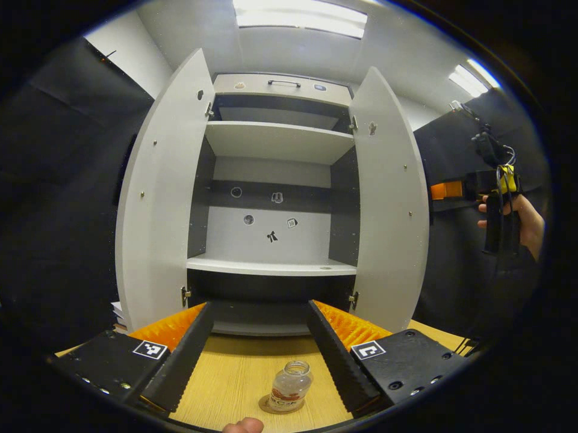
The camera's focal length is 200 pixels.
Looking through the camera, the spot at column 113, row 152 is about 57.0 centimeters away.
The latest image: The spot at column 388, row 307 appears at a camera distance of 31.5 centimeters.
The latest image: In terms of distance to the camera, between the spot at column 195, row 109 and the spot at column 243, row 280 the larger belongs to the spot at column 243, row 280.
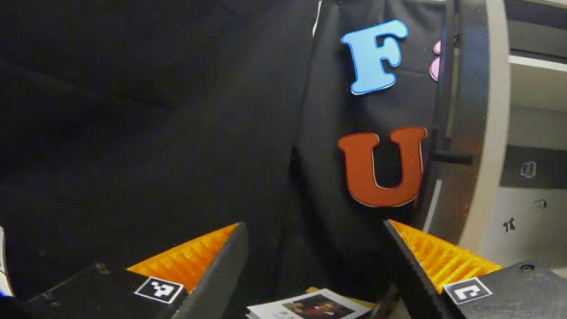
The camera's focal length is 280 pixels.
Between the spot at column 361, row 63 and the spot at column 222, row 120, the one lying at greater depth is the spot at column 361, row 63.
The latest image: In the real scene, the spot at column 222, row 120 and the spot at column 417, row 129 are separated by 63.1 centimeters, point to point.
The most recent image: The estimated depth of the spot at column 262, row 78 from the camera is 79.8 centimeters.
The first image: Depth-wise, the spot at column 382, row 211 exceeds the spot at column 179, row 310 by 8.7 centimeters.
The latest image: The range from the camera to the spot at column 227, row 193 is 78.3 centimeters.
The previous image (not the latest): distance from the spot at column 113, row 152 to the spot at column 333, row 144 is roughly 95.4 centimeters
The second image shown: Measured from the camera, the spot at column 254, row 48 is 75.0 centimeters away.
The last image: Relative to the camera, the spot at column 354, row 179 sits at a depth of 93.0 centimeters.
